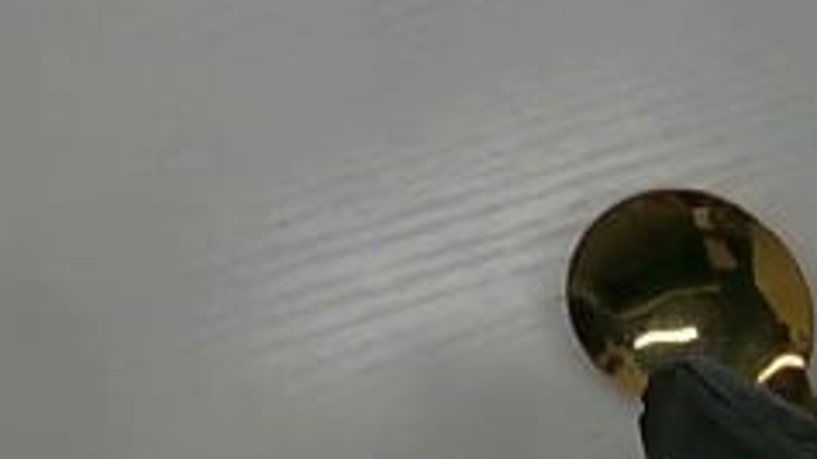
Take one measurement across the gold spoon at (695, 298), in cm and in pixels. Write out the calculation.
True size ~ 4.4 cm
Endpoints: (565, 280), (811, 314)
Size in pixels = sqrt((811 - 565)**2 + (314 - 280)**2) = 248 px
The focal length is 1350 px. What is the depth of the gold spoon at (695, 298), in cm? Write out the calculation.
Depth = focal length * true size / size in pixels = 1350 * 4.4 / 248 = 24.0 cm
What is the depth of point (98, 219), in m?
0.288
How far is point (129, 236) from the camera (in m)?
0.286
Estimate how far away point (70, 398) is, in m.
0.288
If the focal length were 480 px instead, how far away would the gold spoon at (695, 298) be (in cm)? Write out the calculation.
Depth = focal length * true size / size in pixels = 480 * 4.4 / 248 = 8.5 cm
